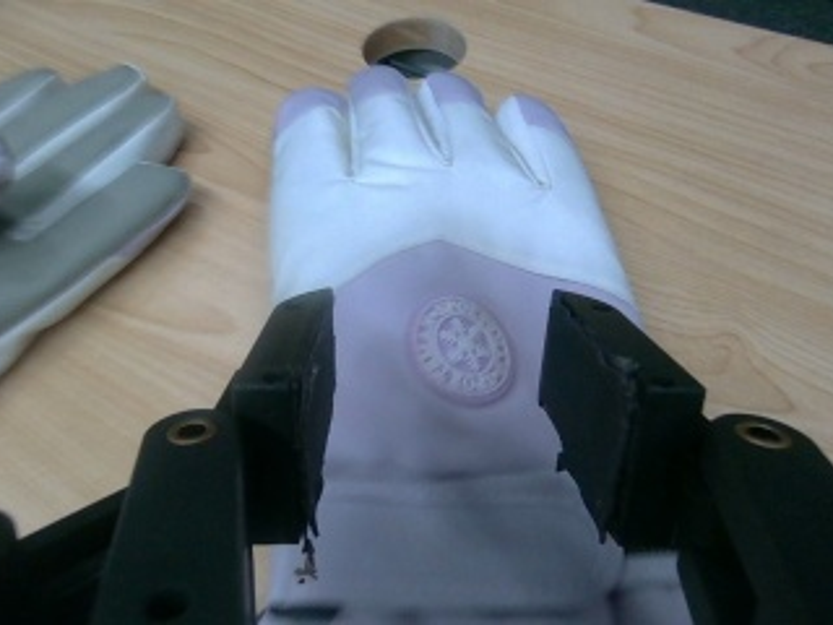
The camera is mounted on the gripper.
What should the robot do to move the round emblem at (459,339) to where the glove at (50,149) is? Give the distances along the camera's left/right, up/down and forward/back. [cm] A rough figure will do. Positive means right and down and forward. Format: JSON
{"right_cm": -15, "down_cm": -7, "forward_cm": 7}

Is the round emblem too wide for a parallel gripper with a 1 cm stroke? Format: JSON
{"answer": true}

